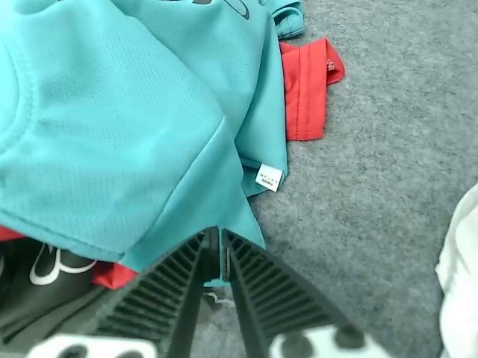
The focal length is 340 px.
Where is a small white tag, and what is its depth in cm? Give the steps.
Pixel: (269, 175)
Edges: (258, 173), (279, 181)
Size in the image = √((279 - 258)² + (181 - 173)²) = 22 px
Physical size ≈ 1.3 cm
Distance = focal length · physical size / size in the image = 340 · 1.3 / 22 = 20.1 cm
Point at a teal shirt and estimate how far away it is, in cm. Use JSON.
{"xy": [142, 110], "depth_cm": 12.6}
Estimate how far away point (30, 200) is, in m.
0.096
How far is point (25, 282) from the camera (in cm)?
14.0
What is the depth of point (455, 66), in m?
0.256
